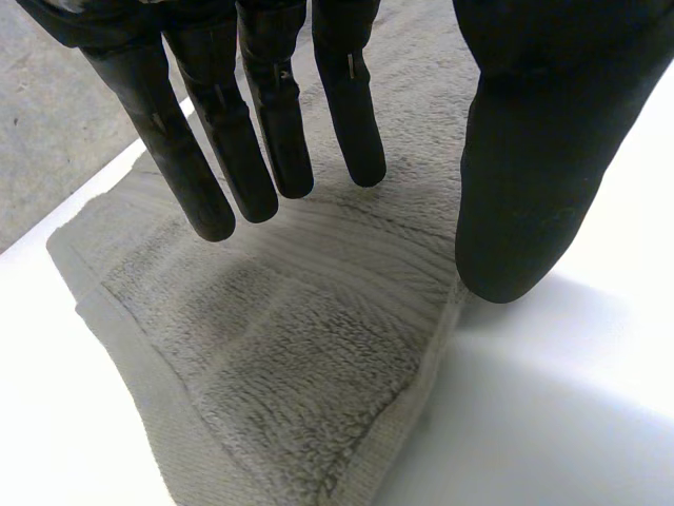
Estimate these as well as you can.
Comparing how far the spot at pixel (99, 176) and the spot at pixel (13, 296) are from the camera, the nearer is the spot at pixel (13, 296).
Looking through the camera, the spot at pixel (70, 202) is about 51.6 cm away.
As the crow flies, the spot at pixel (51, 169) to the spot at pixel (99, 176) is 5.5 cm.
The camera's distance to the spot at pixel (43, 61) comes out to 49.6 cm.
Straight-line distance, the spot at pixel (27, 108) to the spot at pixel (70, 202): 12.0 cm.
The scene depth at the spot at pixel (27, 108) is 49.5 cm.
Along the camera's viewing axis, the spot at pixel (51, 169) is 52.1 cm out.
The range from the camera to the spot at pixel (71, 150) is 53.1 cm.
